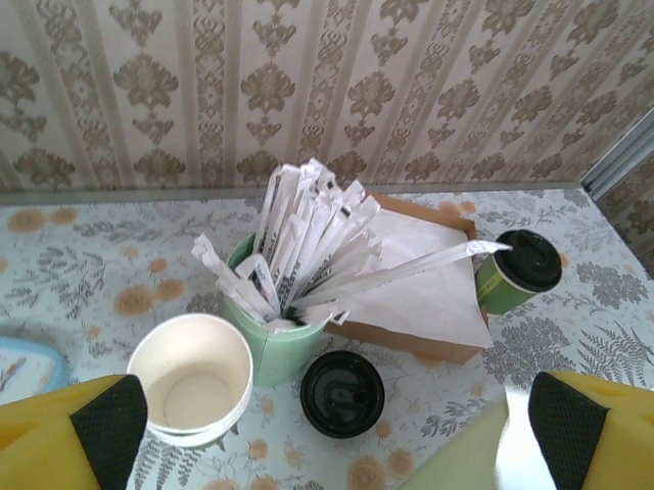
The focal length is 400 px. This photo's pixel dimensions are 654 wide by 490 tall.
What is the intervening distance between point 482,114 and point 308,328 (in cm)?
47.9

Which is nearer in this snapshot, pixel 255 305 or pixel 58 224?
pixel 255 305

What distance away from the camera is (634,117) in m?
0.721

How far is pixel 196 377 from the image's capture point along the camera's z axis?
383 millimetres

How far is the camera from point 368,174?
67.8 centimetres

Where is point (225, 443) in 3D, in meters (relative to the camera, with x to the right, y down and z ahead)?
(-0.108, 0.203, 0.404)

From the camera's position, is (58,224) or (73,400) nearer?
(73,400)

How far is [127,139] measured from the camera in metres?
0.517

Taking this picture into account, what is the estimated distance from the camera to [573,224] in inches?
28.98

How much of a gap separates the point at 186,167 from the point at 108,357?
28.0cm

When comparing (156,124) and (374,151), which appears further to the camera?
(374,151)

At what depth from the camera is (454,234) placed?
59.6cm

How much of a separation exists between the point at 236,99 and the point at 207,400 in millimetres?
357

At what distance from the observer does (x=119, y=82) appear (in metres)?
0.452

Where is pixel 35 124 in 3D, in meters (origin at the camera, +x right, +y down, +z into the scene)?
(-0.352, -0.145, 0.469)

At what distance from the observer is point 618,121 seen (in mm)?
722

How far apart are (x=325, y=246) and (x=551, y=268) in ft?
1.011

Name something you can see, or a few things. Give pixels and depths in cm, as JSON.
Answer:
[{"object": "takeout coffee", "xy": [519, 270], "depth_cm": 47.4}, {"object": "loose black lid", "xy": [342, 393], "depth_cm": 44.1}, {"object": "brown box", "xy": [409, 337], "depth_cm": 46.5}]
